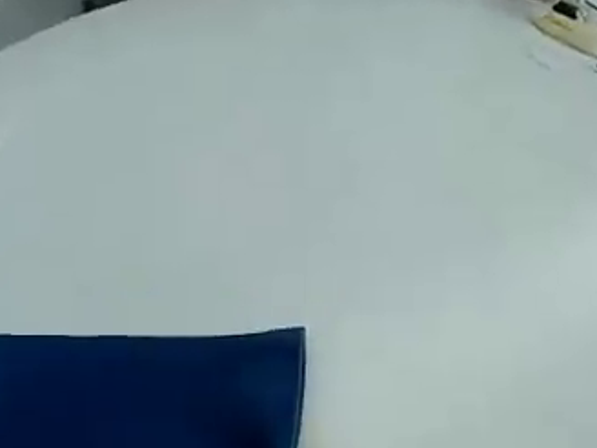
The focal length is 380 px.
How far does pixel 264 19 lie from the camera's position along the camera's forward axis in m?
0.49

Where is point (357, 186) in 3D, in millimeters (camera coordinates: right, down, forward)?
(36, -23, 230)

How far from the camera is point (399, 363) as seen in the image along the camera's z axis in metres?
0.15

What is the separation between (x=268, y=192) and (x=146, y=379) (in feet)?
0.42

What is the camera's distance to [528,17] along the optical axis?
28.08 inches

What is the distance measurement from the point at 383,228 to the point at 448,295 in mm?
52

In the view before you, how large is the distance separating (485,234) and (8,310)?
27.9 cm

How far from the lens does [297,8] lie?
0.53m

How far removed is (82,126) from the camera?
0.30m

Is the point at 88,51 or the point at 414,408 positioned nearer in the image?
the point at 414,408

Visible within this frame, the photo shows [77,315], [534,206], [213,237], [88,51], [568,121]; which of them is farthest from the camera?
[88,51]

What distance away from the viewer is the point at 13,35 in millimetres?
1696

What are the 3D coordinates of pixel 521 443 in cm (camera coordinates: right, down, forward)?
(10.0, 8.8, 12.5)

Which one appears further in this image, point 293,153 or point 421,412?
point 293,153

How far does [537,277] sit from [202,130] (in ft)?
0.80

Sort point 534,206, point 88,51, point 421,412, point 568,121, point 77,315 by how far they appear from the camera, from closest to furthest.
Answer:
point 421,412 < point 77,315 < point 534,206 < point 568,121 < point 88,51

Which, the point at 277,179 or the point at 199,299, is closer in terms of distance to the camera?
the point at 199,299

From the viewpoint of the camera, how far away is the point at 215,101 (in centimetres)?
30.9

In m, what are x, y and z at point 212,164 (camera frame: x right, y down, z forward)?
(-0.056, -0.040, 0.246)

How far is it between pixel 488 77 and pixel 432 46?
0.286 ft

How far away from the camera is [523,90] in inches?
14.30

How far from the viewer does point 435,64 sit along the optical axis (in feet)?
1.25

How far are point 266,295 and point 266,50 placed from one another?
31.3cm
